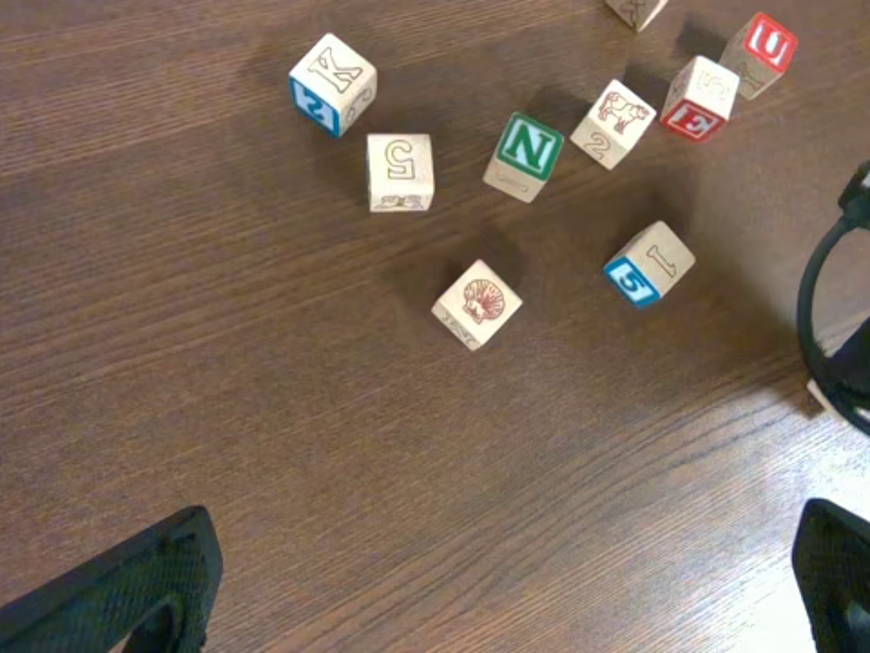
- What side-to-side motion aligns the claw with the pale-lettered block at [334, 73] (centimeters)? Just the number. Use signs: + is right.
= -8.5
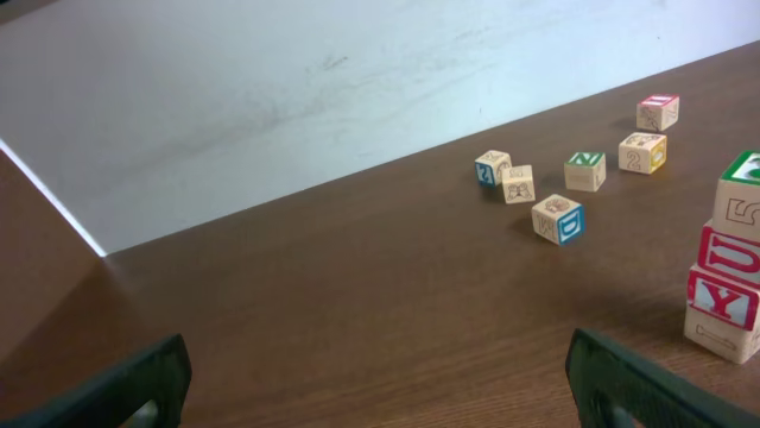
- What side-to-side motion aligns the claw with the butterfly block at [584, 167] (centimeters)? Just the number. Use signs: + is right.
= +20.2
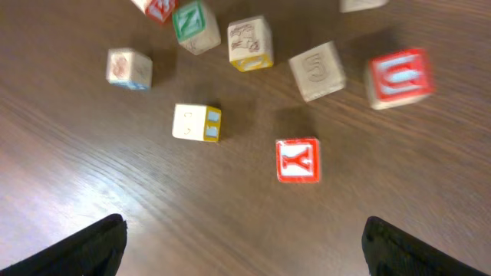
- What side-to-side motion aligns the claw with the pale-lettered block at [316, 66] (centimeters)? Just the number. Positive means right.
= +5.3
